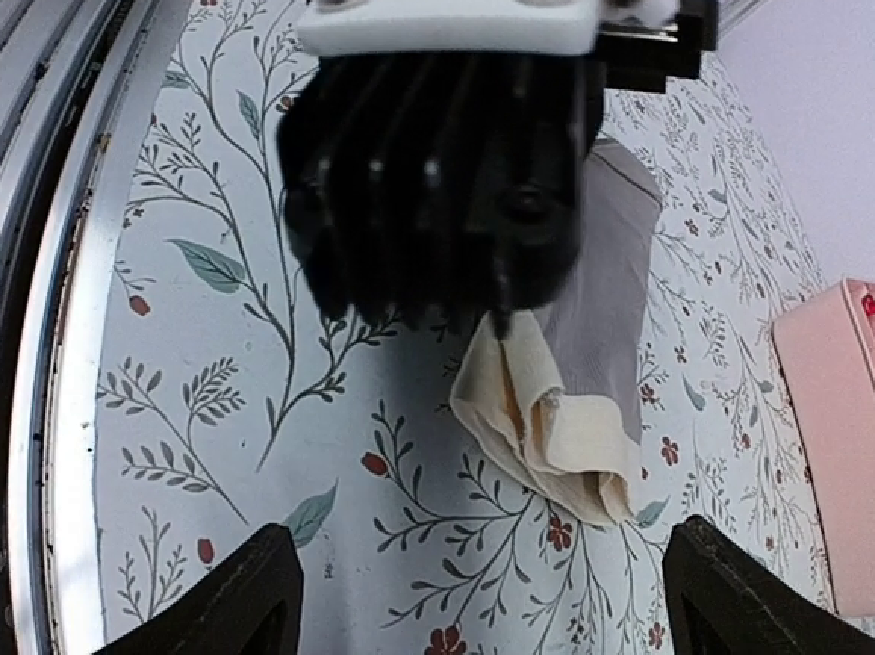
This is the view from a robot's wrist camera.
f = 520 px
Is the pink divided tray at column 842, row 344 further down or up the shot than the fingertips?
up
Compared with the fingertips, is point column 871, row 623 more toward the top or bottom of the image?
bottom
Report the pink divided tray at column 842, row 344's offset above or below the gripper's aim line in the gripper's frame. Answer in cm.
9.5 cm down
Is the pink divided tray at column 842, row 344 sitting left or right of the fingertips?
right
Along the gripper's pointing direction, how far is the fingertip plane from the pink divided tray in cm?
roughly 22.1 cm
